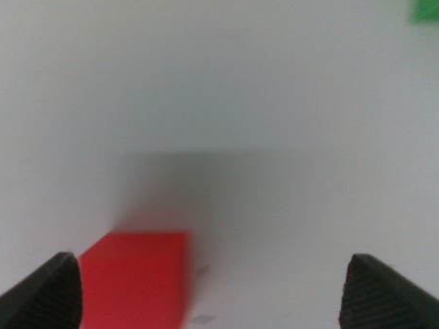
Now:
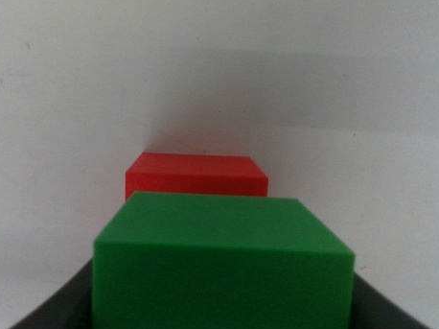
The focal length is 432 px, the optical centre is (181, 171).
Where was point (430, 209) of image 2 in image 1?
[335, 267]
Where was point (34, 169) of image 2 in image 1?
[36, 249]
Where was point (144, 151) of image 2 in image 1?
[108, 232]
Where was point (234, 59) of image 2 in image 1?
[171, 163]
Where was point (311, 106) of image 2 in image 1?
[232, 193]
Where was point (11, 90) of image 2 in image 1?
[18, 194]
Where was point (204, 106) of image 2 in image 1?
[153, 198]
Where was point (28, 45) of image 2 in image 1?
[28, 163]
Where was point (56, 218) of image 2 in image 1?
hidden
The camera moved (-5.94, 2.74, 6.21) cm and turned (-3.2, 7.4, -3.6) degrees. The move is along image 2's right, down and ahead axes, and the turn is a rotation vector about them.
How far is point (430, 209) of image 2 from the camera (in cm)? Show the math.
Match in image 1: (335, 267)
Lens distortion: small
Without the rotation = (335, 267) rotated by (3.2, -7.4, 3.6) degrees = (268, 246)
Parallax in x = 268 - 430 = -162 px
Pixels from centre = 268 - 181 = 87 px
Depth = (focal length · move right - pixels from centre · move ahead) / parallax = (432 · (-5.94) - 87 · 6.21) / (-162) = (-2566.08 - 540.27) / (-162) = -3106.35 / (-162) = 19.2 cm
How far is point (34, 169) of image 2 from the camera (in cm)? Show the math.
Match in image 1: (36, 249)
Lens distortion: small
Without the rotation = (36, 249) rotated by (3.2, -7.4, 3.6) degrees = (-32, 216)
Parallax in x = -32 - 34 = -66 px
Pixels from centre = -32 - 181 = -213 px
Depth = (focal length · move right - pixels from centre · move ahead) / parallax = (432 · (-5.94) - (-213) · 6.21) / (-66) = (-2566.08 - (-1322.73)) / (-66) = -1243.35 / (-66) = 18.8 cm
